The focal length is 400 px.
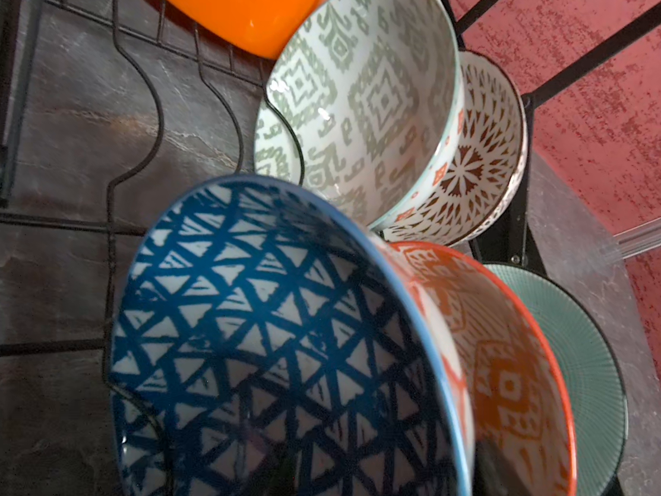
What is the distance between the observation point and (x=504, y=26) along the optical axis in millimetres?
476

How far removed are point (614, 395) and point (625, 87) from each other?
51.6cm

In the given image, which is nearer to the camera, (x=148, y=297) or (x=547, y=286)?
(x=148, y=297)

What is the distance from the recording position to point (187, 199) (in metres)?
0.102

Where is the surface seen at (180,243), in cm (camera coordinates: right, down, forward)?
(-3.9, -0.1, 11.3)

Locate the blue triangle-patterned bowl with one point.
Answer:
[257, 332]

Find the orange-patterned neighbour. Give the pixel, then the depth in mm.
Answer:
(511, 382), 121 mm

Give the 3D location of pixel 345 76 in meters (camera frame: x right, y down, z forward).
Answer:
(0.010, -0.092, 0.227)

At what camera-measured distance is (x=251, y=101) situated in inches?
9.72

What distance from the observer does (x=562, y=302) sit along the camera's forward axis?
17.3cm

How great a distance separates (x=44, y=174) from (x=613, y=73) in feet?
2.011

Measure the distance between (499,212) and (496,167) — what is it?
0.028m

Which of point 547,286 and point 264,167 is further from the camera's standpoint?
point 264,167

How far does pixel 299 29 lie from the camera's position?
0.693ft

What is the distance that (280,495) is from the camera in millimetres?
92

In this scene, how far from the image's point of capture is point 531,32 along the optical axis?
0.473 metres

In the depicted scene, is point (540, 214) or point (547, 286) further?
point (540, 214)

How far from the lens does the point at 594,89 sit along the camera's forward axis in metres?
0.510

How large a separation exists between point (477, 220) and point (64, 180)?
185 mm
